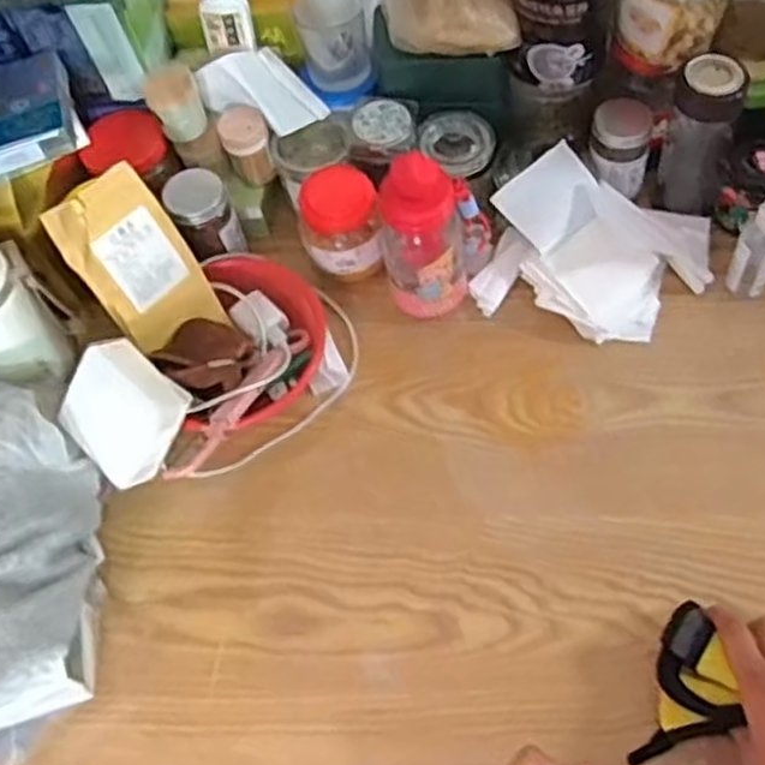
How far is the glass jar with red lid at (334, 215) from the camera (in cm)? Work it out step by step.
Endpoints: (342, 163), (342, 281)
Real size ≈ 11.7 cm
Size in pixels = 281 - 163 = 118 px
Focal length ≈ 850 px
Depth = focal length · real size / size in pixels = 850 · 11.7 / 118 = 84.3 cm
